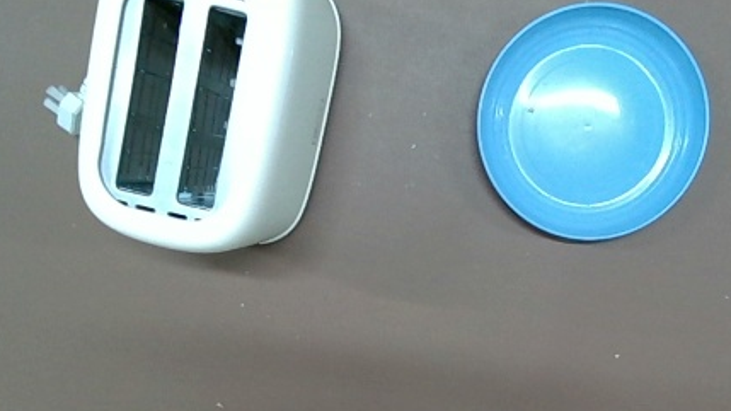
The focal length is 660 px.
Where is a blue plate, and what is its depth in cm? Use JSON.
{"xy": [592, 115], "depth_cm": 57.6}
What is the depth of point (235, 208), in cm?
43.7
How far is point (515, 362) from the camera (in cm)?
62.2
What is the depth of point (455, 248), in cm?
60.4
